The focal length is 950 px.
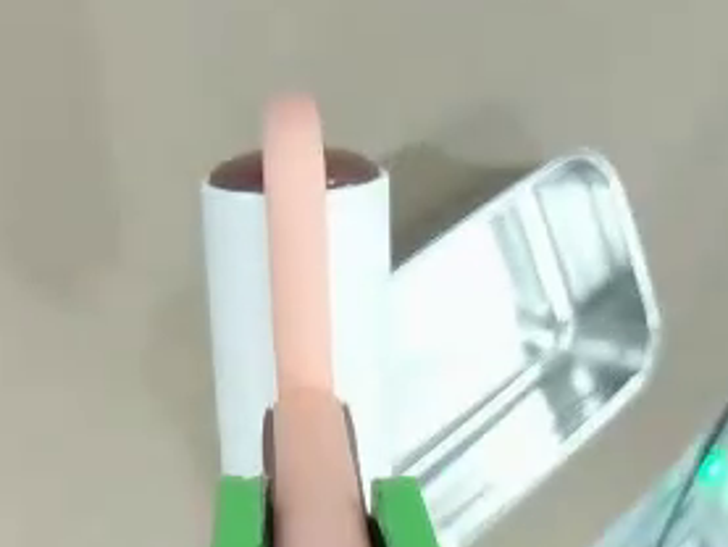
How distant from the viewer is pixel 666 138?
557 mm

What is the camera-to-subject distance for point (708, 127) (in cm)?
58.0

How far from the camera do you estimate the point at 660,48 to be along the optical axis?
0.550 meters

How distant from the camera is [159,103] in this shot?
0.377 metres

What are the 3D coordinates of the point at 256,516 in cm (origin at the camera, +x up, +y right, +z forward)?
(-3.8, -1.6, 14.4)

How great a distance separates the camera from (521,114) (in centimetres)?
48.7

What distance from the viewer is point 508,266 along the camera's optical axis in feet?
1.590

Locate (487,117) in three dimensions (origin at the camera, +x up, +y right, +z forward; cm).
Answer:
(7.9, 6.2, 47.4)

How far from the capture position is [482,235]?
1.541 ft

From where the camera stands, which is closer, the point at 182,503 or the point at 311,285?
the point at 311,285

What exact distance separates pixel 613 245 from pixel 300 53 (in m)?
0.180

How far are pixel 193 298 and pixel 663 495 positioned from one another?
580mm

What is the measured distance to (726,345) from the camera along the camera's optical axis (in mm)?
609

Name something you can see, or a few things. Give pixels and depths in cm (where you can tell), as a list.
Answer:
- roll (253,293)
- pan (526,332): 49.9 cm

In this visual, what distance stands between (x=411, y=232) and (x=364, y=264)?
0.774 ft

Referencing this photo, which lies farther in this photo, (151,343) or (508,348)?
(508,348)

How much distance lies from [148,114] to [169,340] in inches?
3.65

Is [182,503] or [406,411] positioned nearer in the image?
[182,503]
